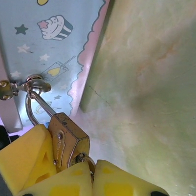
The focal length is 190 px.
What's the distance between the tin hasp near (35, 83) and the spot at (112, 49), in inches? Straight line: 2.3 inches.
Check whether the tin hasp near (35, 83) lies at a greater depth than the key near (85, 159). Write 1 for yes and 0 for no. 1
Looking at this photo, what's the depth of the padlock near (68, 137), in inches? The depth is 3.8 inches.
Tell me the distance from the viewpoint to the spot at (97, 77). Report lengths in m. Its depth is about 0.154 meters.
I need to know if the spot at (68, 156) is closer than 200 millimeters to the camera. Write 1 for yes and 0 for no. 1
